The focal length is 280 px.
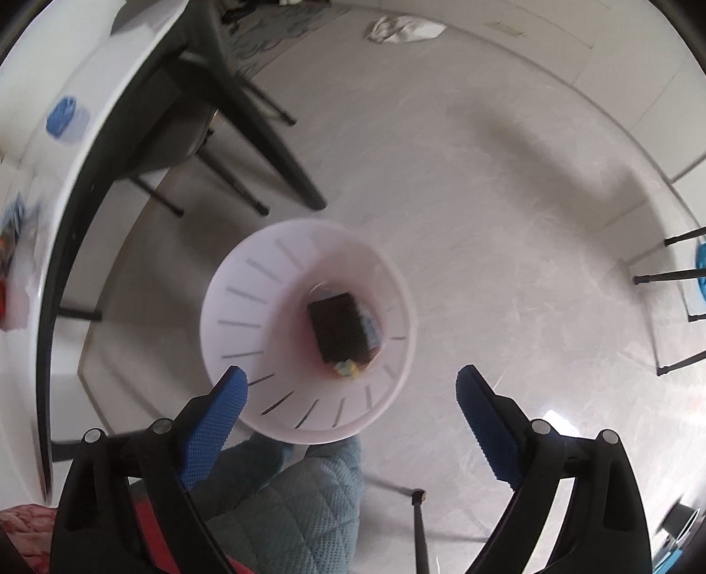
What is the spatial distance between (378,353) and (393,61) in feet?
4.20

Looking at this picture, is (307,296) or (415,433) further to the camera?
(415,433)

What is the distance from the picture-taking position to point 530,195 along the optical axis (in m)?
0.79

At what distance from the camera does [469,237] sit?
0.80 meters

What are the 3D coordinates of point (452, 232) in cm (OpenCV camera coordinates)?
(30.7, -16.9, 81.2)

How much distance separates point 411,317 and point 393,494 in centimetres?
77.0

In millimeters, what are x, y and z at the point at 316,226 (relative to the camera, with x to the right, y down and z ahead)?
(-42, -70, 317)

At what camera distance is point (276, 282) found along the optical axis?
0.42m

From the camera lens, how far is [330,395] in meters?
0.41

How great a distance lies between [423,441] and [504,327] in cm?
41.7

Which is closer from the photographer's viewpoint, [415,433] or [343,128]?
[415,433]

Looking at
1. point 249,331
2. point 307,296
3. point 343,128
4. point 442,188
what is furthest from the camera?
point 343,128

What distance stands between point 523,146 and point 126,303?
1.79 metres

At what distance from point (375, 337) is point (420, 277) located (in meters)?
0.39

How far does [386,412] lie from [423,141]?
2.980ft

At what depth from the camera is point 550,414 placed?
2.202ft

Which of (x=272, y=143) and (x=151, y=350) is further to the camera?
(x=151, y=350)

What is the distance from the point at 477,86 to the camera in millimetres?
896

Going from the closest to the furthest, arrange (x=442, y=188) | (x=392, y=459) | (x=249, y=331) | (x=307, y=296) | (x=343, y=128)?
(x=249, y=331) → (x=307, y=296) → (x=392, y=459) → (x=442, y=188) → (x=343, y=128)

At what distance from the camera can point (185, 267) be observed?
3.065ft

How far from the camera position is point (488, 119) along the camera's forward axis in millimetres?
863

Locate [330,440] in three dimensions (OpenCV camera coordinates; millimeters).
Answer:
(-23, 159, 258)

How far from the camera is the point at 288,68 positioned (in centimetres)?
105.8
